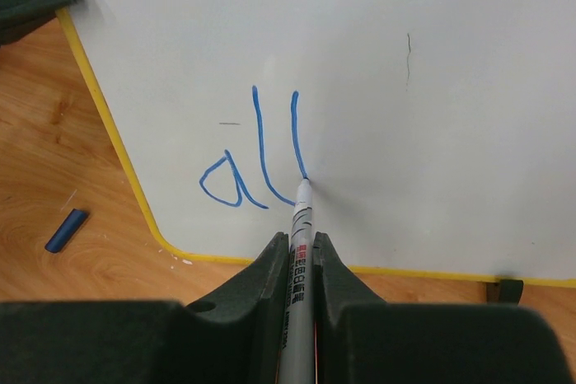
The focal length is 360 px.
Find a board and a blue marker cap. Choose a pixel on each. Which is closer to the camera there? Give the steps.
Board: pixel (467, 115), depth ≈ 16.2 cm
Blue marker cap: pixel (77, 217), depth ≈ 30.0 cm
Depths: 16.2 < 30.0
Answer: board
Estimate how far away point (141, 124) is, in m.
0.19
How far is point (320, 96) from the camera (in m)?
0.17
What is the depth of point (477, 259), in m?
0.21
